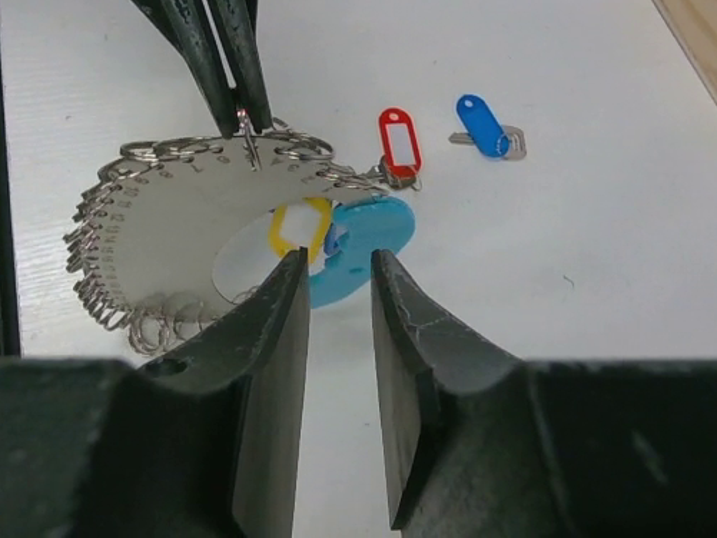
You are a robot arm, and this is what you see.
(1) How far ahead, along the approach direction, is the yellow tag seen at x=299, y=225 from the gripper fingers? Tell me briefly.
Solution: Looks like 1.3 inches.
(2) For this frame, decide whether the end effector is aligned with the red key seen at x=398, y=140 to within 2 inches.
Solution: no
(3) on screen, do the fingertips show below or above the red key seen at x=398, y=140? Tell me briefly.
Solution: In the frame, the fingertips are below the red key seen at x=398, y=140.
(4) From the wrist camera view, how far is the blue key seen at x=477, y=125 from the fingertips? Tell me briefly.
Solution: 9.5 inches, roughly.
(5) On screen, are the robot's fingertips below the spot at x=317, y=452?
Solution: No.
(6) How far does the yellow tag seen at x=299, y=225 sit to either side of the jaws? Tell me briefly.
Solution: 0.6 inches to the left, approximately.
